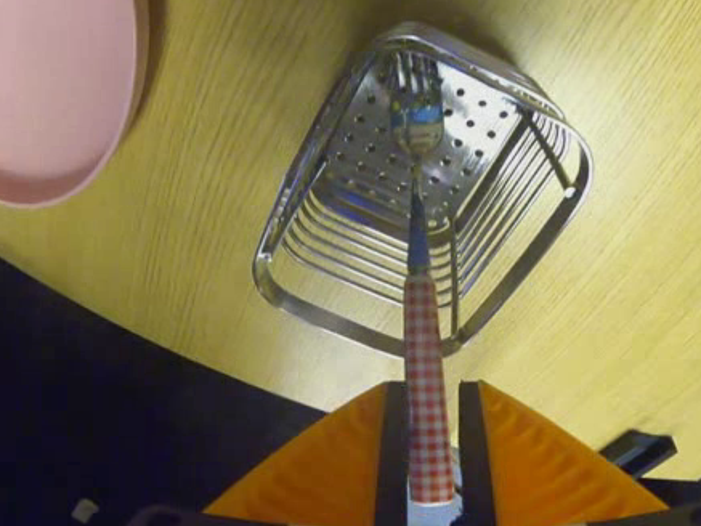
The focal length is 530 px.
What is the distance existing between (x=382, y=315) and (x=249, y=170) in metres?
0.118

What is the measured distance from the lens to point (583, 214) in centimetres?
24.1

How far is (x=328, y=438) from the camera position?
121 mm

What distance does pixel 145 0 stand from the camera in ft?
0.670

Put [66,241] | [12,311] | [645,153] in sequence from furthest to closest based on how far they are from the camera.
[12,311], [66,241], [645,153]

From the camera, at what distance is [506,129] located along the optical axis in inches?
8.52

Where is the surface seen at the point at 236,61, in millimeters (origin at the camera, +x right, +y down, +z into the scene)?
(-56, -104, 224)

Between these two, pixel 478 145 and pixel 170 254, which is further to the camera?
pixel 170 254

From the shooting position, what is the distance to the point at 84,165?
0.843 feet

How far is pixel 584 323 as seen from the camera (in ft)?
0.936

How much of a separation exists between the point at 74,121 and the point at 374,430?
24.0 centimetres

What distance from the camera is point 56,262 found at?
330 millimetres

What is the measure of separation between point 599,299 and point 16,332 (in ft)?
1.404

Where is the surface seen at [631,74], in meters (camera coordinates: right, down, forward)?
(0.123, -0.094, 0.194)

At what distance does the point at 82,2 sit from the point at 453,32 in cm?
18.8

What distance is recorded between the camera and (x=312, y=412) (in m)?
0.370

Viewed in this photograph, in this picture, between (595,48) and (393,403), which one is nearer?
(393,403)

